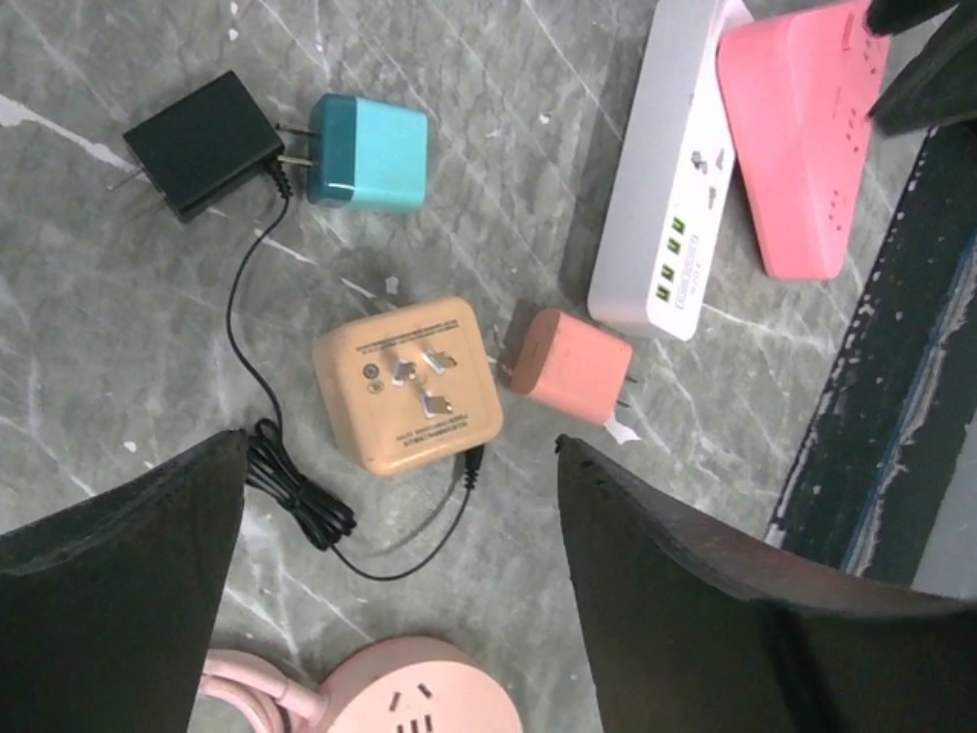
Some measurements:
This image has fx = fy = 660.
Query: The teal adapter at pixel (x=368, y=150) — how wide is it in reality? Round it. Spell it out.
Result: five centimetres
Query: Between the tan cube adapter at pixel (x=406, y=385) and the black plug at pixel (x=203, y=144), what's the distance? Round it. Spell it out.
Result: twelve centimetres
